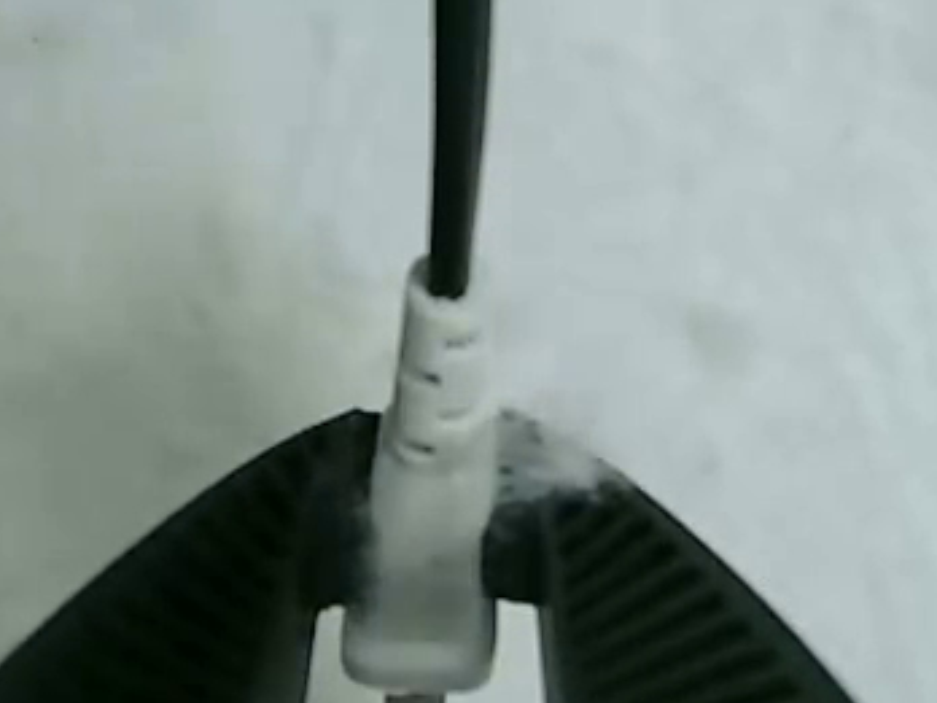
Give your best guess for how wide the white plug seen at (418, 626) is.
Just about 0.5 in.
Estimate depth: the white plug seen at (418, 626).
It's roughly 4.9 in from the lens.
